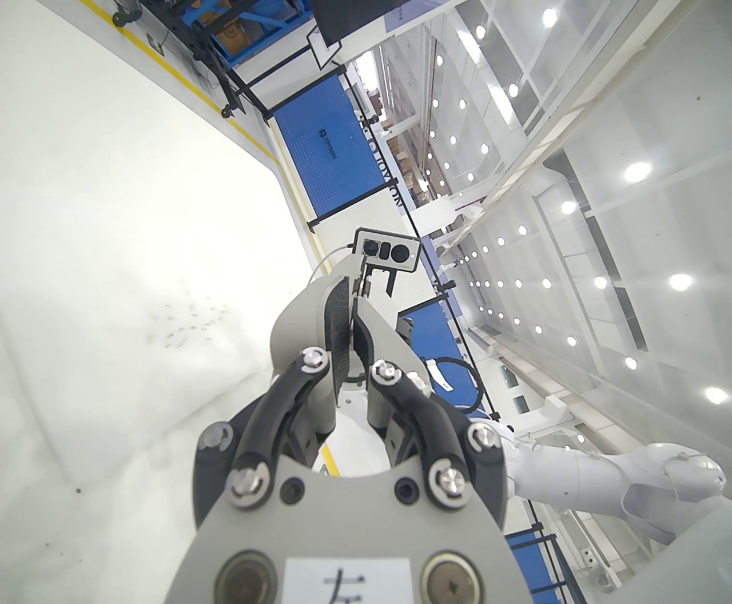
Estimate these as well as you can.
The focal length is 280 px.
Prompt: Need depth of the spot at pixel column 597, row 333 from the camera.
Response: about 454.5 centimetres

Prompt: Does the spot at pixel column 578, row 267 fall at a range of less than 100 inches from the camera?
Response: no

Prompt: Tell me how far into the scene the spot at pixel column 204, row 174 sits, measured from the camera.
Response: about 40.5 centimetres

